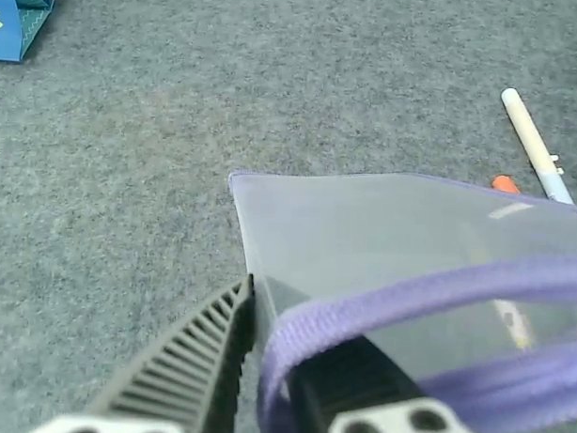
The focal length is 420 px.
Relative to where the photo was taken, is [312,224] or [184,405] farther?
[312,224]

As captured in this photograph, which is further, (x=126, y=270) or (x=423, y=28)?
(x=423, y=28)

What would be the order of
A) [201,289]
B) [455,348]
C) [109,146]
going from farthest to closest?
[109,146]
[201,289]
[455,348]

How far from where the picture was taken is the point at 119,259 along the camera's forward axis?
0.271m

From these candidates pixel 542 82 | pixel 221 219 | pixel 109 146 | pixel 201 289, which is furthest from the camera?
pixel 542 82

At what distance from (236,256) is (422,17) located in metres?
0.275

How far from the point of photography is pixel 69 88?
1.105ft

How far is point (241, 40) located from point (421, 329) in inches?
10.69

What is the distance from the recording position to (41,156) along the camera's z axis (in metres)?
0.307

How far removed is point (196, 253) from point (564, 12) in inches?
15.33

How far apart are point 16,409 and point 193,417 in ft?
0.712

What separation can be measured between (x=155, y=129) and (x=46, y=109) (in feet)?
0.289

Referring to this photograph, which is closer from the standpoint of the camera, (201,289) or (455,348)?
(455,348)

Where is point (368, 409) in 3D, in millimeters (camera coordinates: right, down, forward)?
(15, 36, 79)

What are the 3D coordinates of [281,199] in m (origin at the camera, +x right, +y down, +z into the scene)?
(-0.005, -0.011, 0.272)

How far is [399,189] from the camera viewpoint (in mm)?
276

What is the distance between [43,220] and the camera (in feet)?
0.930

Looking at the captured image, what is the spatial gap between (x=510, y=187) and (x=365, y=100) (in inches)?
4.89

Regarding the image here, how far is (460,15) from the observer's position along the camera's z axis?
1.249ft

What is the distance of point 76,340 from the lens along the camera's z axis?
0.249m

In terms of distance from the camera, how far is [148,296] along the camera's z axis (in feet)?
0.856

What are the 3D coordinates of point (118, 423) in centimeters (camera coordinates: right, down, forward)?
(-2.9, 3.5, 7.1)

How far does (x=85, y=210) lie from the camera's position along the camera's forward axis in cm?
28.7
